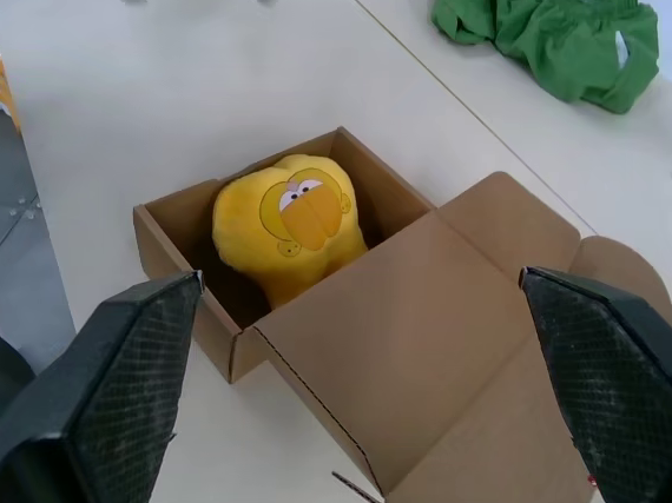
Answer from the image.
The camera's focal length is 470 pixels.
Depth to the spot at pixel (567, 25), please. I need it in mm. 543 millimetres
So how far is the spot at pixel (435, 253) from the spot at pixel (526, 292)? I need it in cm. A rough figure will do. 14 centimetres
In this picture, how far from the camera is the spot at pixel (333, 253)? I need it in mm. 263 millimetres
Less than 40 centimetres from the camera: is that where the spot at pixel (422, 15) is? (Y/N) N
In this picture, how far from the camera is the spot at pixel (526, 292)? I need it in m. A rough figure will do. 0.10 metres
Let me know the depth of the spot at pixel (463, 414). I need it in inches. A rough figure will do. 7 inches
